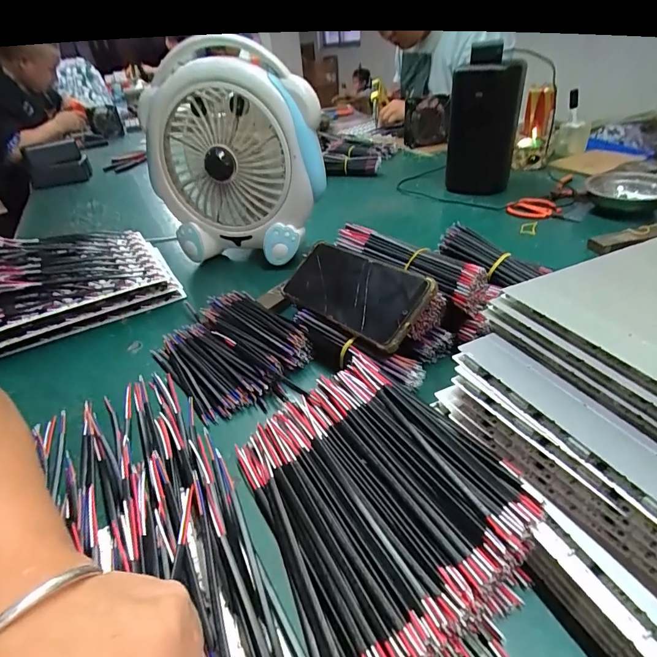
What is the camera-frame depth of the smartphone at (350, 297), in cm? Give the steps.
Edge pixels: (305, 258), (415, 322)
Real span across the view ~ 12.6 cm
Apparent span = sqrt((415 - 305)**2 + (322 - 258)**2) = 127 px
Focal length ~ 400 px
Distance from the camera = focal length * real span / apparent span = 400 * 12.6 / 127 = 39.7 cm
